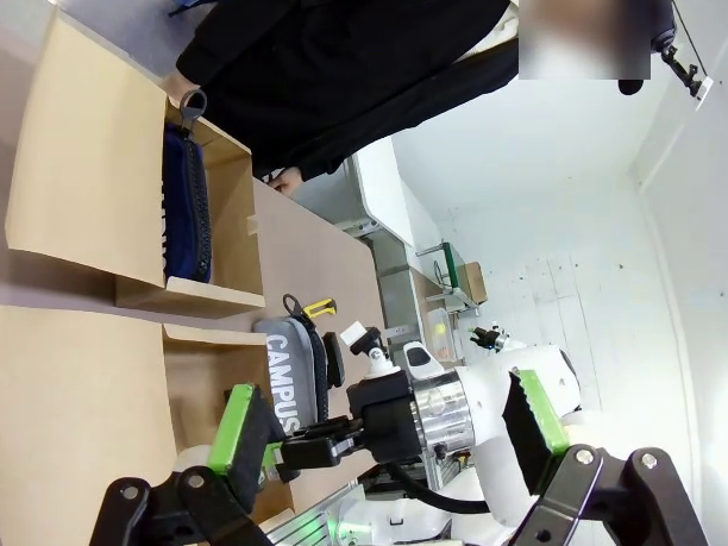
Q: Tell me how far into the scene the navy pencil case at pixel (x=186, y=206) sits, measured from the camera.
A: The camera is 46.6 centimeters from the navy pencil case at pixel (x=186, y=206).
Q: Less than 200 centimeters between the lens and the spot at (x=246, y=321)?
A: yes
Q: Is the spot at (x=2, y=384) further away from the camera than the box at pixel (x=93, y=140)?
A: no
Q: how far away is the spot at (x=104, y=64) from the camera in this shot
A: Looks like 34.8 centimeters.
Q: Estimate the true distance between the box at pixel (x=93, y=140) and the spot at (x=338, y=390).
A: ~69.5 centimeters
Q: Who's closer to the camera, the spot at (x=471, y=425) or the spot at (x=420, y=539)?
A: The spot at (x=471, y=425) is nearer.
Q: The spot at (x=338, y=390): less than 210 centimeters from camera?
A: yes
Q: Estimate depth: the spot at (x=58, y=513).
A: 21.5 centimeters.
